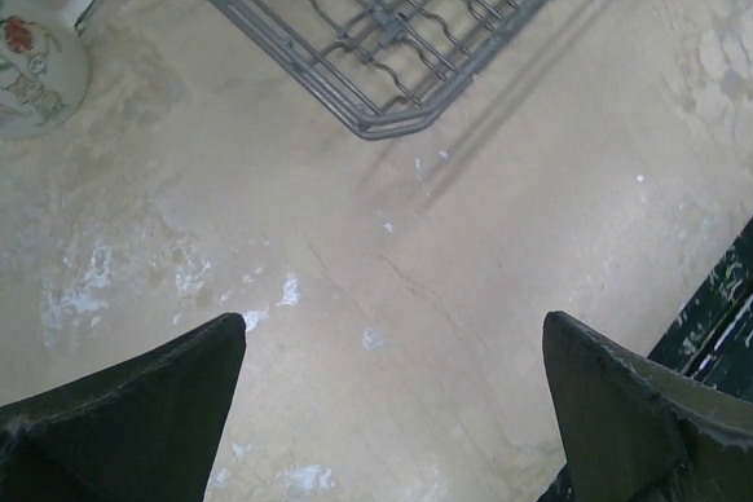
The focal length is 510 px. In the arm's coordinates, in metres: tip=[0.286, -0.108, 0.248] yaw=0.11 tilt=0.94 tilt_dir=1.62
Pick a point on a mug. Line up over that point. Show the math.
Mug: at (44, 61)
Going straight down, the gripper lands at: (379, 308)
Error right in the image ~ -0.213 m
Error up in the image ~ 0.155 m
Image right, in the arm's axes = (cos(yaw), sin(yaw)) = (cos(0.11), sin(0.11)) = (0.994, 0.110)
Image up, in the arm's axes = (-sin(yaw), cos(yaw)) = (-0.110, 0.994)
Move = error right * image right + error up * image up = -0.213 * (0.994, 0.110) + 0.155 * (-0.110, 0.994) = (-0.229, 0.131) m
Goal = tip + move = (0.286, -0.108) + (-0.229, 0.131) = (0.057, 0.023) m
Distance to move = sqrt((-0.229)**2 + 0.131**2) = 0.264 m
Lined up already (within 0.02 m)? 0.264 >= 0.02, so no
